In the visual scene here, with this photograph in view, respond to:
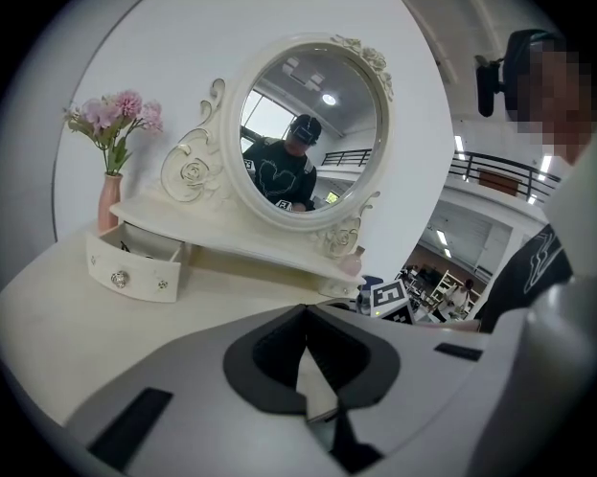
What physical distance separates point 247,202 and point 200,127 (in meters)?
0.216

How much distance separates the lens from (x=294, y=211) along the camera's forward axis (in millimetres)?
442

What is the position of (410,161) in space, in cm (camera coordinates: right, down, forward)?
(52.5, -36.2, 52.4)

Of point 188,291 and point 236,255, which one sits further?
point 236,255

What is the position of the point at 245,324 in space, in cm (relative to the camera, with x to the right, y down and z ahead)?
(-3.1, 5.0, 7.5)

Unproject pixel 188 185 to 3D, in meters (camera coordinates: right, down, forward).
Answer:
(-0.263, -0.126, 0.285)

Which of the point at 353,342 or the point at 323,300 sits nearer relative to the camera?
the point at 353,342

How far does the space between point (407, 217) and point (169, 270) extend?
0.986m

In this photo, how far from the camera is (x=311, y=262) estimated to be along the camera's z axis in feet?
1.420

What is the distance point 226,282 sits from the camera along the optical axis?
314 millimetres

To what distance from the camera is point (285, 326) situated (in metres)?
0.079

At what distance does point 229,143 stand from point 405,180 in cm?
72.8

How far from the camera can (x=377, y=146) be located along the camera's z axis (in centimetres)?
45.0

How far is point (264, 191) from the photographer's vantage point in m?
0.396

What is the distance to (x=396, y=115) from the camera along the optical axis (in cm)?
38.5

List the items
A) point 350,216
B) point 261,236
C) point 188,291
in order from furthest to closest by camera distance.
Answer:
1. point 350,216
2. point 261,236
3. point 188,291

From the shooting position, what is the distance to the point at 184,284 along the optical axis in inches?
9.32

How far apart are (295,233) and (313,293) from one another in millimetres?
204

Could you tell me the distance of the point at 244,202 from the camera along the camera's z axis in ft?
1.150

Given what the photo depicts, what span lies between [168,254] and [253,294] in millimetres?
204

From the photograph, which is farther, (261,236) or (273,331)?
(261,236)

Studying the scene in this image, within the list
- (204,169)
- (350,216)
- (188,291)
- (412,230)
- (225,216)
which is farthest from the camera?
(412,230)

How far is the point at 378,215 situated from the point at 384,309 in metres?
0.487
